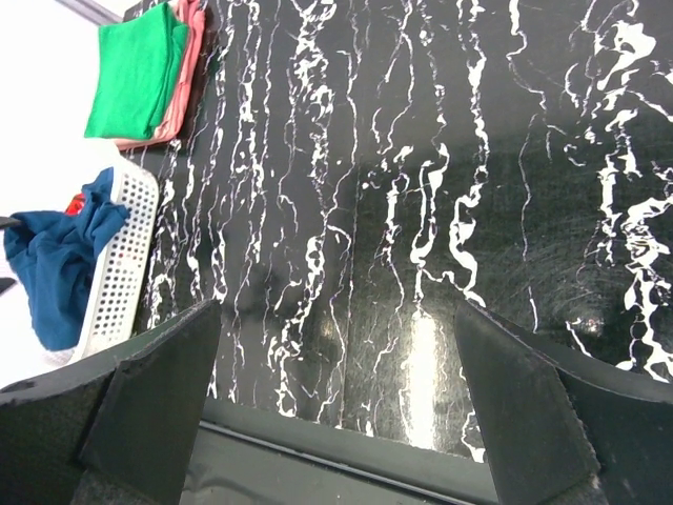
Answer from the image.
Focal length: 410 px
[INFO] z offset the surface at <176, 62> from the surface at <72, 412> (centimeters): 56.9
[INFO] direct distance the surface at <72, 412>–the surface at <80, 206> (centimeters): 73.4
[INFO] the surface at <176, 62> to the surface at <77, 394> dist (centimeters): 68.7
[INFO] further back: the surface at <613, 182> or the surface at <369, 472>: surface at <369, 472>
